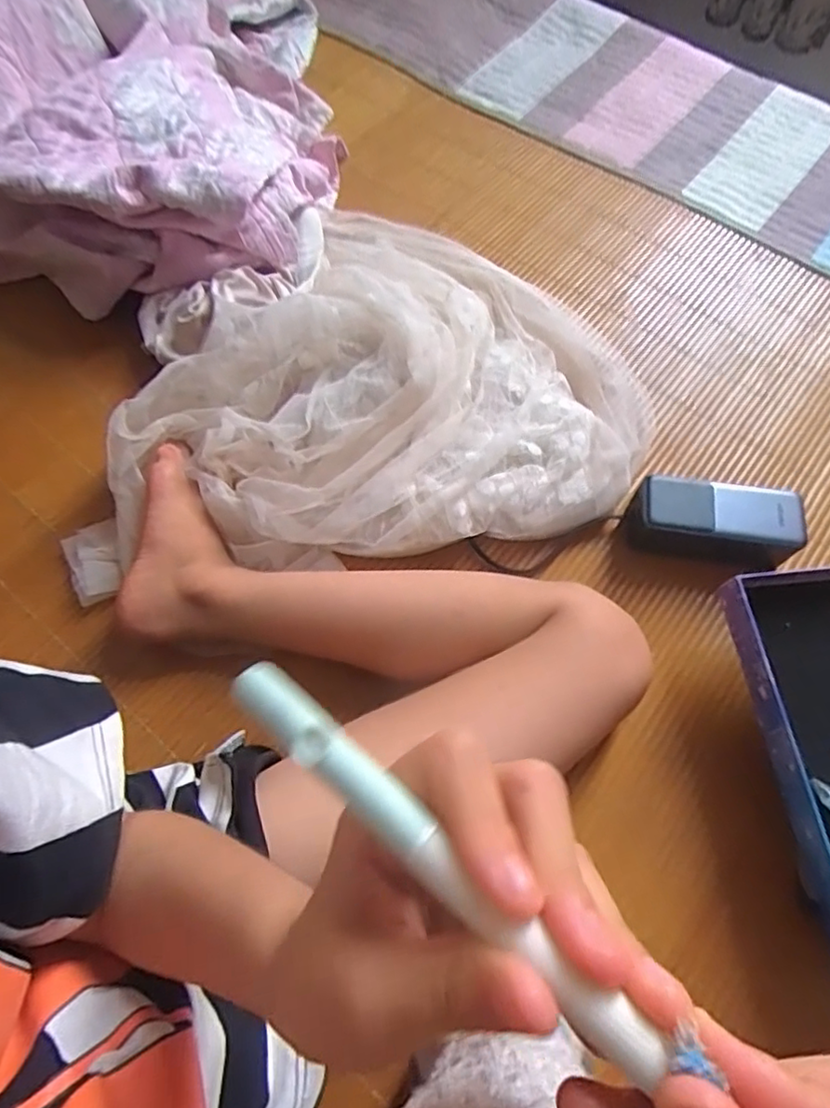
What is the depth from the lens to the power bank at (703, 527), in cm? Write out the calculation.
Opposite edges: (623, 512), (807, 535)
Real size across the view ≈ 15.7 cm
Size in pixels = sqrt((807 - 623)^2 + (535 - 512)^2) = 185 px
Focal length ≈ 600 px
Depth = focal length * real size / size in pixels = 600 * 15.7 / 185 = 50.9 cm
